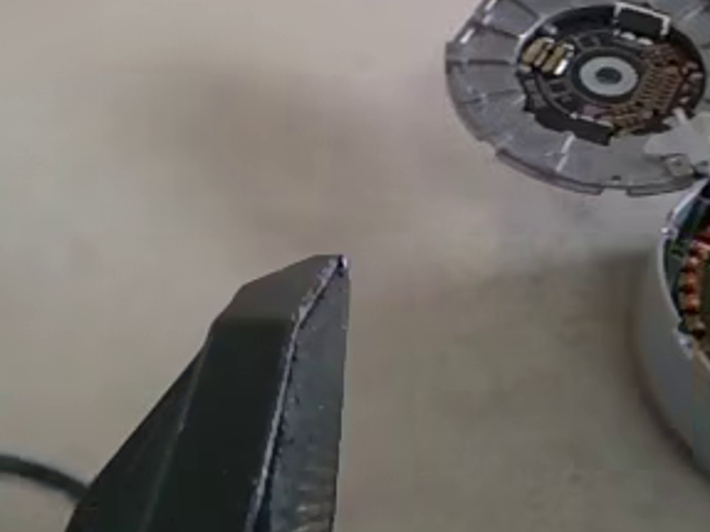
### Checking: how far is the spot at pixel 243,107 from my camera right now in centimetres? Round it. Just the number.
28

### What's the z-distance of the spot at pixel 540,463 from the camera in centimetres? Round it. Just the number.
21

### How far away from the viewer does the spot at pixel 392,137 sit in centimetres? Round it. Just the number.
28

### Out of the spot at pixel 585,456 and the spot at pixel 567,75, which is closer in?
spot at pixel 585,456

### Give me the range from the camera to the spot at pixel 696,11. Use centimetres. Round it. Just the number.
27

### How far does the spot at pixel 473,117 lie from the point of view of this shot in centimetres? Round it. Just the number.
25

